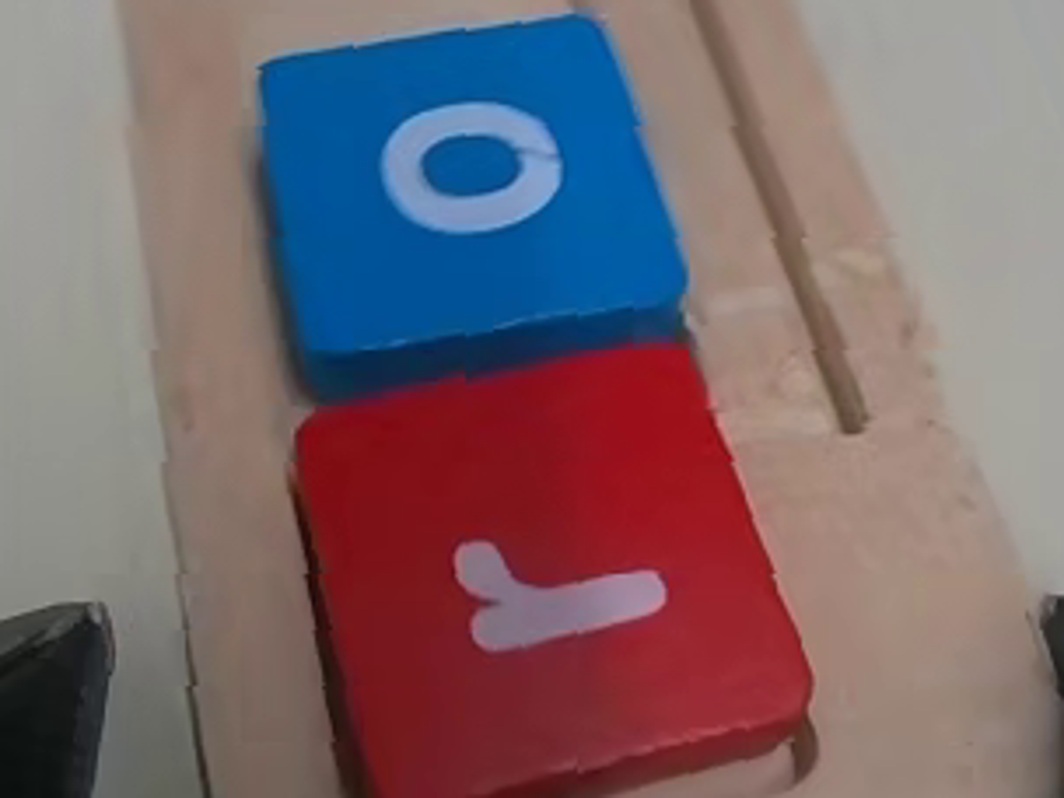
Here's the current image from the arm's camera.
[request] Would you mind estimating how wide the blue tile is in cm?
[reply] approximately 2.7 cm
